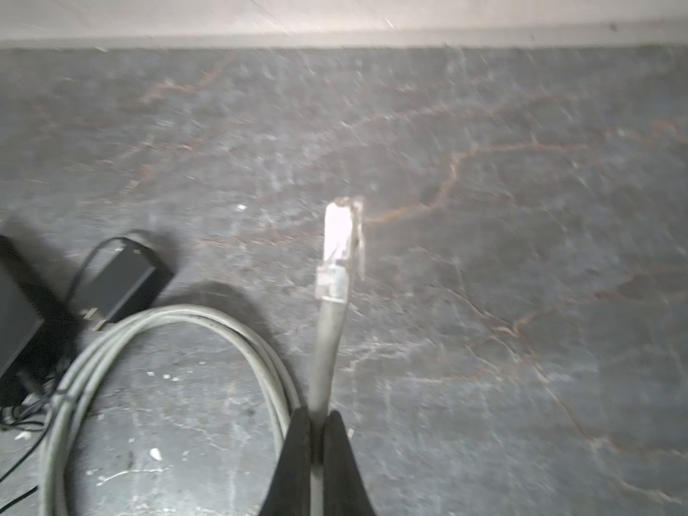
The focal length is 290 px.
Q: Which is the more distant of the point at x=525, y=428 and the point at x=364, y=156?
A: The point at x=364, y=156 is further.
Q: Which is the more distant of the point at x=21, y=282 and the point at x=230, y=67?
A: The point at x=230, y=67 is further.
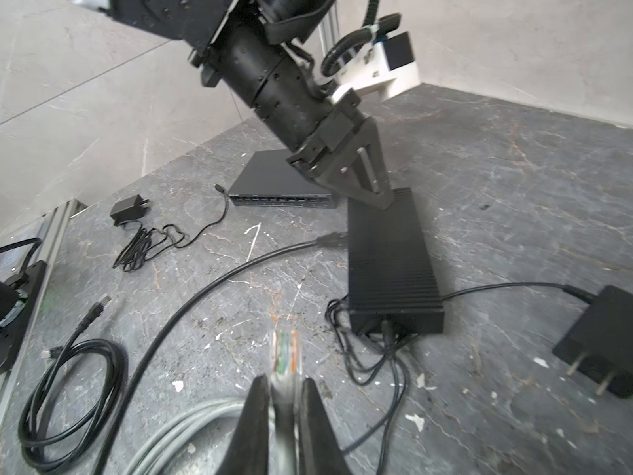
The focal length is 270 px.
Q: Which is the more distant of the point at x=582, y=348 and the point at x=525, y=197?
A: The point at x=525, y=197 is further.
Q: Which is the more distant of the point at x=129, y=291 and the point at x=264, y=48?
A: The point at x=129, y=291 is further.
